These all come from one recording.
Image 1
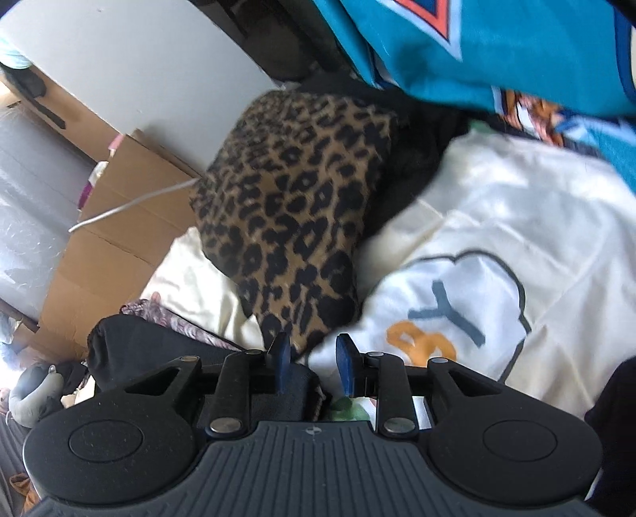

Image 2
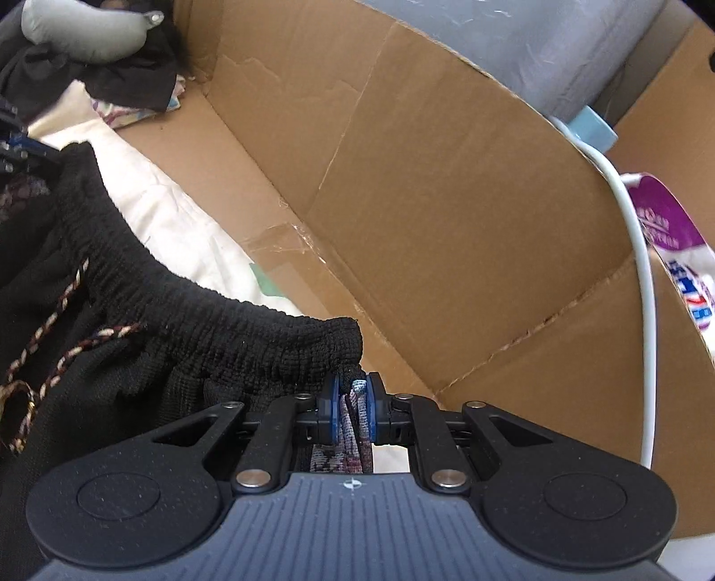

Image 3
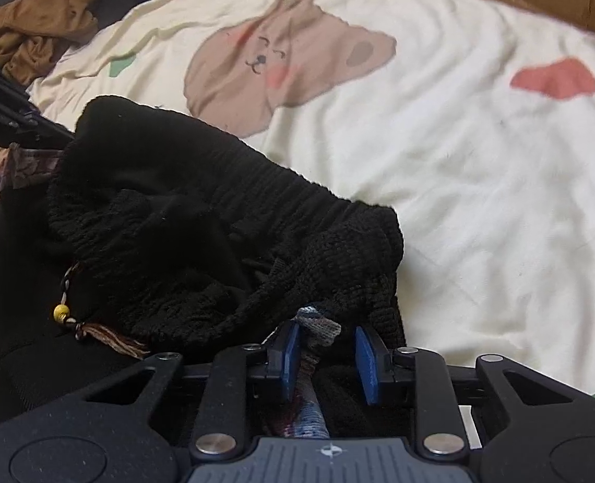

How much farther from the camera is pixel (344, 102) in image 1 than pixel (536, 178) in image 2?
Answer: 8.7 cm.
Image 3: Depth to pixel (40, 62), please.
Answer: About 43.7 cm.
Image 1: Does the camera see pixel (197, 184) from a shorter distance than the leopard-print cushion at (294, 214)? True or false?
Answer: False.
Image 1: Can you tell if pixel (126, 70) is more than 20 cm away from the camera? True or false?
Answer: True.
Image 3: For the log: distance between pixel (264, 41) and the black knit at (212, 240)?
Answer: About 25.6 cm.
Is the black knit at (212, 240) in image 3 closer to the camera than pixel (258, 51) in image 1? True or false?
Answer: True.
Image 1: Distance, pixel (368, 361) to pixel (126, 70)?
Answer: About 50.6 cm.
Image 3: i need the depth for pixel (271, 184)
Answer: About 19.7 cm.
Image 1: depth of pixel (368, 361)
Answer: About 9.5 cm.
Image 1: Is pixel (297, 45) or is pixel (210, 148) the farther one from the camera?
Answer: Pixel (297, 45).
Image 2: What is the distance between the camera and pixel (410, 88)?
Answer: About 18.6 cm.
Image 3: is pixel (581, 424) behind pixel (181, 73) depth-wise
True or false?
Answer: False.
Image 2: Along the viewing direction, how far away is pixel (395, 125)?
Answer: About 20.7 cm.
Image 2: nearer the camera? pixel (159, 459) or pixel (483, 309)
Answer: Pixel (159, 459).
